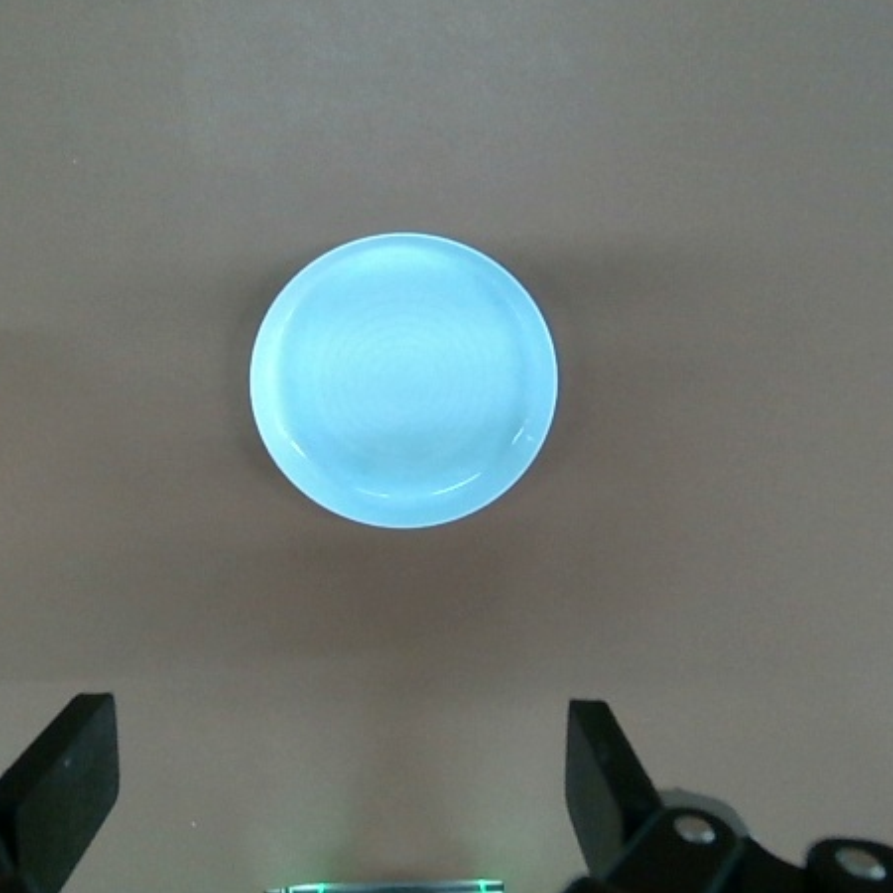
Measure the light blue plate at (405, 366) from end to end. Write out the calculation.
Actual span ≈ 18.4 cm
Opposite edges: (251, 381), (556, 381)
Span in the image = 556 - 251 = 305 px
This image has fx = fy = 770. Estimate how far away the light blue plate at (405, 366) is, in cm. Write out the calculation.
Distance = focal length × actual span / span in the image = 770 × 18.4 / 305 = 46.5 cm
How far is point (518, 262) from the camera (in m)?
0.45
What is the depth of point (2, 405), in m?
0.48
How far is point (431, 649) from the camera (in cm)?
55.0
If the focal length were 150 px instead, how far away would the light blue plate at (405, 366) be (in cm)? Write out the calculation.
Distance = focal length × actual span / span in the image = 150 × 18.4 / 305 = 9.0 cm
